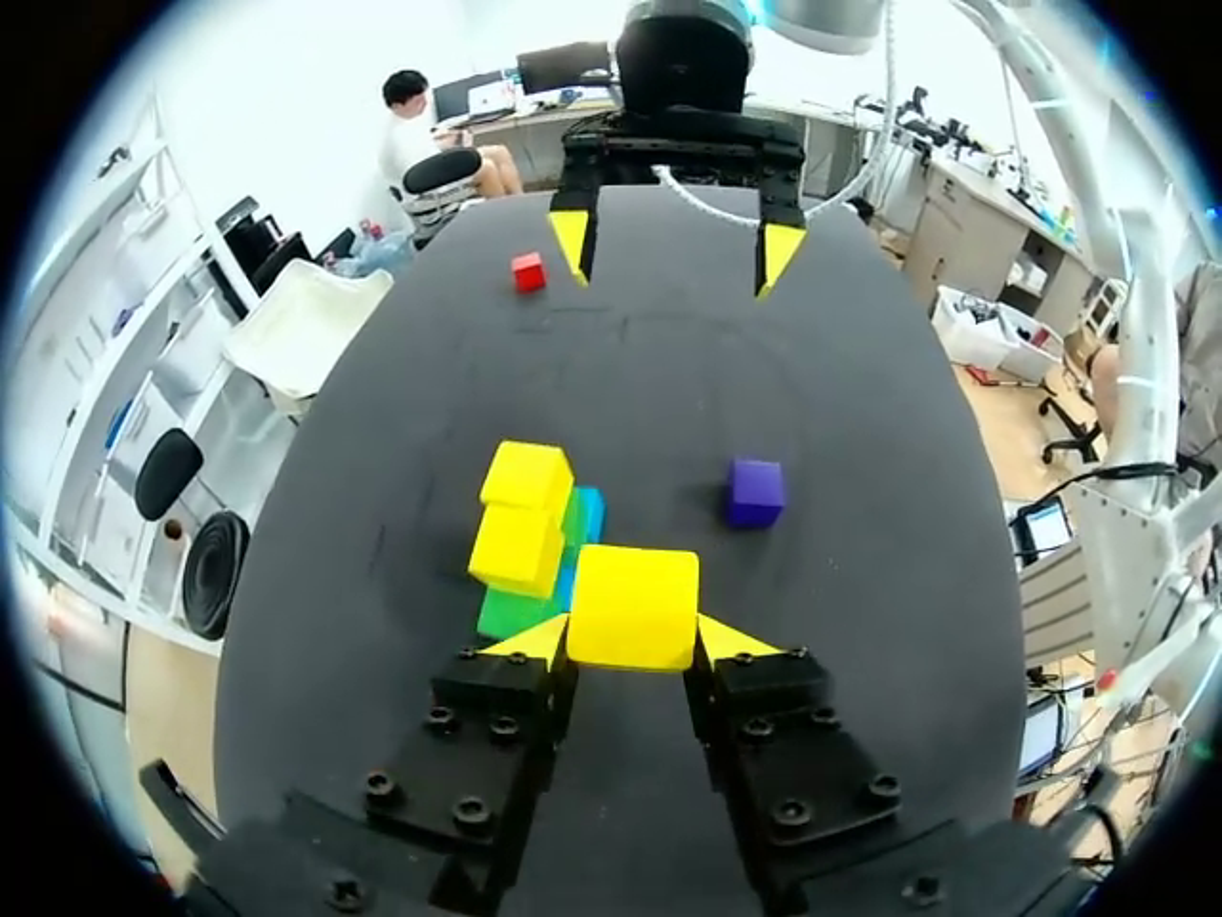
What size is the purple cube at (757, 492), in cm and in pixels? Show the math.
Real size ≈ 4.1 cm
Edges: (757, 461), (757, 528)
Apparent size = 528 − 461 = 67 px
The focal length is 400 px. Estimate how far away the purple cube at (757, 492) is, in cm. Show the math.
Depth = focal length × real size ÷ apparent size = 400 × 4.1 ÷ 67 = 24.5 cm
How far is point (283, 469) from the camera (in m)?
0.30
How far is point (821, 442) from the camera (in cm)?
27.6
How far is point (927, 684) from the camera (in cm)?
17.7
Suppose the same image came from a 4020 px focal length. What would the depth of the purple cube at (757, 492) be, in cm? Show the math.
Depth = focal length × real size ÷ apparent size = 4020 × 4.1 ÷ 67 = 246.0 cm
